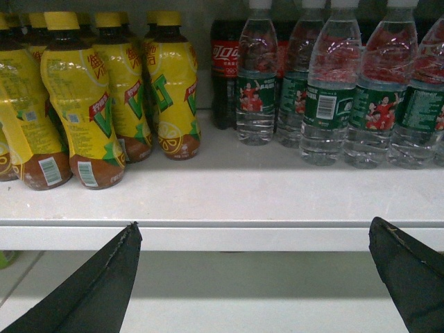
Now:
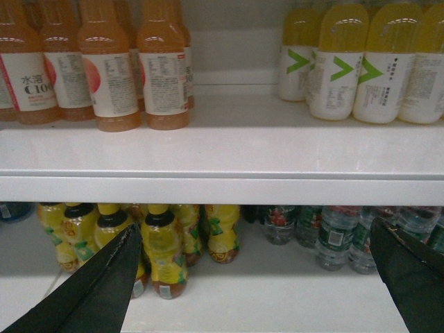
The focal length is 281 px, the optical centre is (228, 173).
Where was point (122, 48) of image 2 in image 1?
out of view
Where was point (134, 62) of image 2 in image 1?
out of view
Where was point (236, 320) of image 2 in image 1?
[183, 209]
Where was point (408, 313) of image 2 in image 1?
on the gripper
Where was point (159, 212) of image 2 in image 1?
[64, 28]
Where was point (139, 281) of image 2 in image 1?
[51, 159]
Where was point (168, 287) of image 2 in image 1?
[88, 164]
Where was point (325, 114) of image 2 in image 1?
out of view
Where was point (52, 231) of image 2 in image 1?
out of view
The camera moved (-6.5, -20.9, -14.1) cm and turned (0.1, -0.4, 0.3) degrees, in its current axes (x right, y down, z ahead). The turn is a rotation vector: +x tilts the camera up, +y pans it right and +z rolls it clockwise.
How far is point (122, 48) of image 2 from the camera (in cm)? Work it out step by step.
In image 1: out of view, so can't triangulate
Depth by eye ≈ 37.1 cm
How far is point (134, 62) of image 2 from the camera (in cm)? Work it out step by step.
In image 1: out of view, so can't triangulate
Depth by eye ≈ 39.4 cm
